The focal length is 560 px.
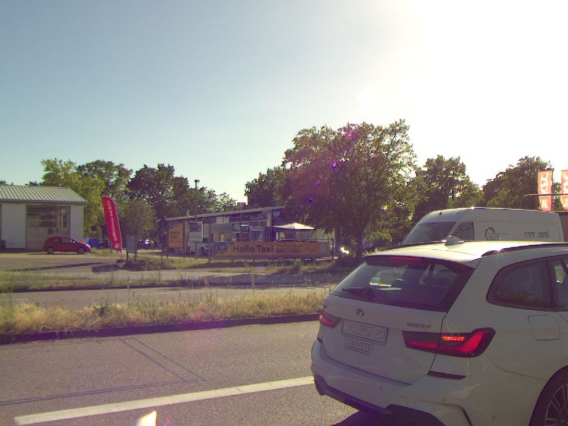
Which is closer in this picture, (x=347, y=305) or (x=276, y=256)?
(x=347, y=305)

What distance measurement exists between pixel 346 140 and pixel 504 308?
2915cm

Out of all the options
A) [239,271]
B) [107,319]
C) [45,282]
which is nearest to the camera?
[107,319]

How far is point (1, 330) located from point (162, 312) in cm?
237

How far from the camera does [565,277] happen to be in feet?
12.9

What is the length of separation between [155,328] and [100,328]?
83 centimetres

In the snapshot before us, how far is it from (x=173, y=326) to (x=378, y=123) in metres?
27.0

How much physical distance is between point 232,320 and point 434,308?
618 cm

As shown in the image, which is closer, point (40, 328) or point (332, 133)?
point (40, 328)

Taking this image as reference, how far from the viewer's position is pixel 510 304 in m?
3.59

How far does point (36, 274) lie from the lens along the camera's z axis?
76.2 feet

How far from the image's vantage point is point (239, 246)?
34692mm

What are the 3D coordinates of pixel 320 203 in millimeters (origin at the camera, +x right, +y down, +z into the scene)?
(2063, -490, 31666)

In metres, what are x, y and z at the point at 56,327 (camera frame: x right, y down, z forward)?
(-3.23, 1.57, 7.92)

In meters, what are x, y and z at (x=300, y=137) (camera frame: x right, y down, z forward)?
(1.05, -4.43, 34.59)

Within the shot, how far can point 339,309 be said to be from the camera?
397 cm

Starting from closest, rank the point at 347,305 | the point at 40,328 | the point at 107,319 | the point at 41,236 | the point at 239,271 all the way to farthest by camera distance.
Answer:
1. the point at 347,305
2. the point at 40,328
3. the point at 107,319
4. the point at 239,271
5. the point at 41,236

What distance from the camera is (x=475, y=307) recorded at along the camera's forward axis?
11.4 ft

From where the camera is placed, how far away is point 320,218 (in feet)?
106

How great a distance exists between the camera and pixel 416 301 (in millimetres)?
3495

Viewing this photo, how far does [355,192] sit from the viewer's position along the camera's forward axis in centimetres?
3215

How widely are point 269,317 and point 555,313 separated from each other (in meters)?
6.44

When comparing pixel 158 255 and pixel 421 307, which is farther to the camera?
pixel 158 255
